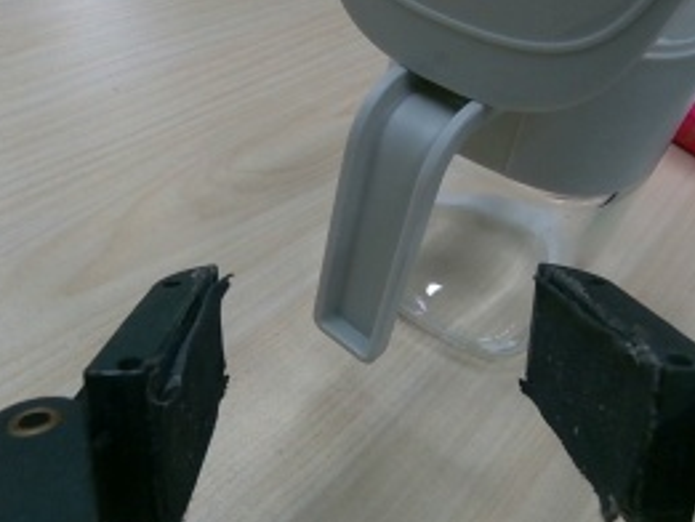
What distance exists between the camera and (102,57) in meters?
0.29

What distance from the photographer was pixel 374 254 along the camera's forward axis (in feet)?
0.43

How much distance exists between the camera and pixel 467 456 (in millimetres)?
159

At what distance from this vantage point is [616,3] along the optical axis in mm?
88

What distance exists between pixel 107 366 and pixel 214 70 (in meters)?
0.26

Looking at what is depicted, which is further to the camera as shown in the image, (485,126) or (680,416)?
(485,126)

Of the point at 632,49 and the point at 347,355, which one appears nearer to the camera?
the point at 632,49

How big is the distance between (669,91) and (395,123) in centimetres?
5.9

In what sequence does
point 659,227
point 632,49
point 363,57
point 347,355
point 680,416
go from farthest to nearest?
point 363,57
point 659,227
point 347,355
point 632,49
point 680,416

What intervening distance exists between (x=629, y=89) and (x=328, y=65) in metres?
0.22

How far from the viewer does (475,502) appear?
0.491 feet

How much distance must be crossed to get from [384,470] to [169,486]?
0.09 m

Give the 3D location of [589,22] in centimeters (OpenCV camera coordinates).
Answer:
(3.8, -3.7, 9.1)

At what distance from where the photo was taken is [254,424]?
157mm

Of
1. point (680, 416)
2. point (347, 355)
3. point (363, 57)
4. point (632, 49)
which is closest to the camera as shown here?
point (680, 416)

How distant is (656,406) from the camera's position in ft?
0.23

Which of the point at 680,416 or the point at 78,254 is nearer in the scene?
the point at 680,416

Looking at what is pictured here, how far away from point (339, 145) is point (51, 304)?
13.9 centimetres

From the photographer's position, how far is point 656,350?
7.3cm

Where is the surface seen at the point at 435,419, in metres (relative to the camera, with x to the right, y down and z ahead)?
(0.025, 0.045, 0.166)

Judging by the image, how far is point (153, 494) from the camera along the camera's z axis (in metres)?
0.07

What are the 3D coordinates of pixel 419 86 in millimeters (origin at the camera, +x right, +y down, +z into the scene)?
(15, -36, 121)

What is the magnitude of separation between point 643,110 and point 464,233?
0.353 ft
